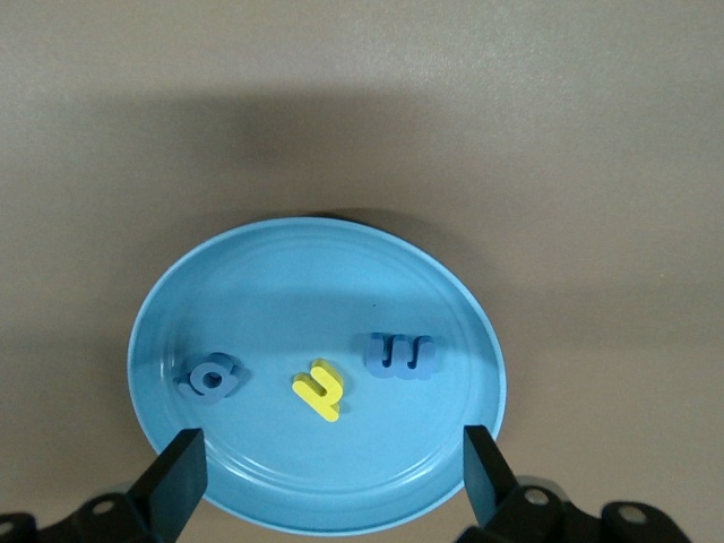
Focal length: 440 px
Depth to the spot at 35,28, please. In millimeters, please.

193 millimeters

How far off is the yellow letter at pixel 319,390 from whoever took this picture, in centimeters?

24.5 centimeters

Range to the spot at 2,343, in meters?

0.253 meters

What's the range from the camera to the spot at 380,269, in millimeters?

221 millimeters

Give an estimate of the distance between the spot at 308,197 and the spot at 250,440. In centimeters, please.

15.3 centimeters

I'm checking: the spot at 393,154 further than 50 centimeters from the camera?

no

